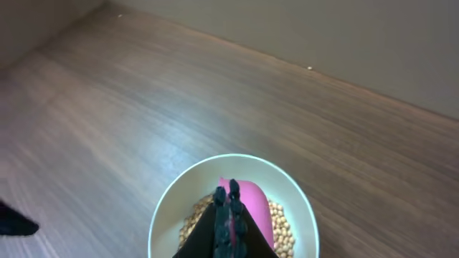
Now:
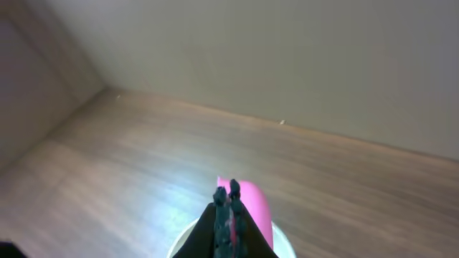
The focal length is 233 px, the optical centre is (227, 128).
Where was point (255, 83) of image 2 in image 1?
[290, 12]
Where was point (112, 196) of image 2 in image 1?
[106, 124]
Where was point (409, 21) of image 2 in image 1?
out of view
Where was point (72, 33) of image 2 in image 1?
out of view
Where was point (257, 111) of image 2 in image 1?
[283, 50]
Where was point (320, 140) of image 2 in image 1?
[353, 94]
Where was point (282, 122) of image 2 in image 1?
[309, 68]
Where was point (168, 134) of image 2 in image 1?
[174, 64]
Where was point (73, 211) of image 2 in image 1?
[62, 135]
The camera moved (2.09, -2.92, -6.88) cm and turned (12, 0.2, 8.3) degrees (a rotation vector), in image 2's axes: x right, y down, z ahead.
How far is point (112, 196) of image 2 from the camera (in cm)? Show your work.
Match in image 1: (106, 124)
Lens distortion: small
Without the rotation = (106, 124) rotated by (-12, -0.2, -8.3) degrees = (106, 192)
Parallax in x = 106 - 112 = -6 px, too small to triangulate
Depth by eye ~ 52.7 cm
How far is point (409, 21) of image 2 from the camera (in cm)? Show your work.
Match in image 1: out of view, so can't triangulate
Depth by eye ~ 28.7 cm
